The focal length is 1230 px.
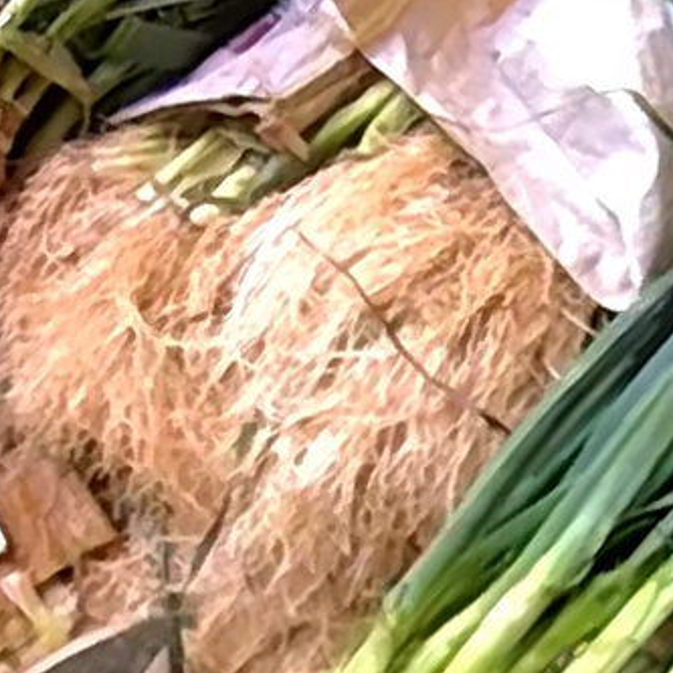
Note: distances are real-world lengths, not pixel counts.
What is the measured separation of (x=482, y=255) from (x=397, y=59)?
0.104 metres

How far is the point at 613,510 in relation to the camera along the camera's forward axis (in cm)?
46.7

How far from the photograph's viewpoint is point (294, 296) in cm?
62.9

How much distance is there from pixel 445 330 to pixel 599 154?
0.373 feet

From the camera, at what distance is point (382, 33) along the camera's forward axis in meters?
0.585

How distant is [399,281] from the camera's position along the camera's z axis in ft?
1.942

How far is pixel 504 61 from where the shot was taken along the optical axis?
595mm

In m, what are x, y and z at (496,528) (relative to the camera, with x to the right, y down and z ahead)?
(0.057, 0.068, 0.461)

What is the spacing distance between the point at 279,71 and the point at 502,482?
313 mm

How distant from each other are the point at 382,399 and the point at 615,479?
138 mm

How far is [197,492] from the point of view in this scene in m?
0.668

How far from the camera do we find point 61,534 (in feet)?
2.526

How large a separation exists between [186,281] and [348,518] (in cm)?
15.7

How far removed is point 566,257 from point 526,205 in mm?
32

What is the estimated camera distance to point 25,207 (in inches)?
27.97

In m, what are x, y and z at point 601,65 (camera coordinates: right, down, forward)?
(0.125, -0.128, 0.578)

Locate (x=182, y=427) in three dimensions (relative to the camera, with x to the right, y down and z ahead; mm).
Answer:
(-82, 47, 662)

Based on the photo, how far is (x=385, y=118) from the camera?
681 millimetres
